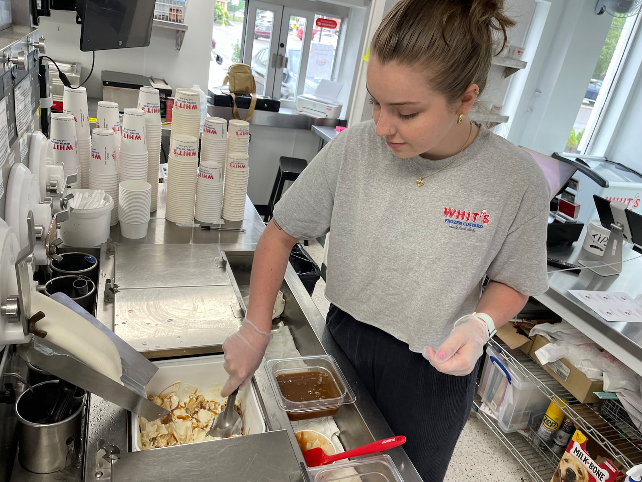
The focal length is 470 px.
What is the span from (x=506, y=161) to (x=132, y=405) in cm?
103

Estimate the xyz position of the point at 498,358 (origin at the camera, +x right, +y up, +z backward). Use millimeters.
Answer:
(945, -627, -2512)

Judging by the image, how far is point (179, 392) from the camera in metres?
1.22

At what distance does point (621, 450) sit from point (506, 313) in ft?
3.99

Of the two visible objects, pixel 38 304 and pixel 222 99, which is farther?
pixel 222 99

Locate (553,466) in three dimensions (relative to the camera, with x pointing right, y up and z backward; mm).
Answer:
(1160, -1120, -2352)

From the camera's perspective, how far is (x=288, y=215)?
4.21ft

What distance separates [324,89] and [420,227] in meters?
3.98

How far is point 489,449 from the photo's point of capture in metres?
2.54

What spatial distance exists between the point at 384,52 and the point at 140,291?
986mm

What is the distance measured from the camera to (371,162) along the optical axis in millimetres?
1221

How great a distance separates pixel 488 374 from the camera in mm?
2631

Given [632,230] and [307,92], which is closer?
[632,230]

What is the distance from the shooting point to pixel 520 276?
122cm

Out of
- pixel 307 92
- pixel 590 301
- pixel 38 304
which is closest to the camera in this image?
pixel 38 304

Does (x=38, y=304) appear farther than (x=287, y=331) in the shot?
No

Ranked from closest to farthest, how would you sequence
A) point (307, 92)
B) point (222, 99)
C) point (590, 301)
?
point (590, 301) < point (222, 99) < point (307, 92)

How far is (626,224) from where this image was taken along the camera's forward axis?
2344 millimetres

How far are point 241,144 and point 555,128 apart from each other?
12.6ft

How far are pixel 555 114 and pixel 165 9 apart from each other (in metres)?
3.69

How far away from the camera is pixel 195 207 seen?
2.06 metres

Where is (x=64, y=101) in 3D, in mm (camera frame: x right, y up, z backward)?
(-1020, 554, -1880)

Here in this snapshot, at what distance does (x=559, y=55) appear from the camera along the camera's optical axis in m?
4.36
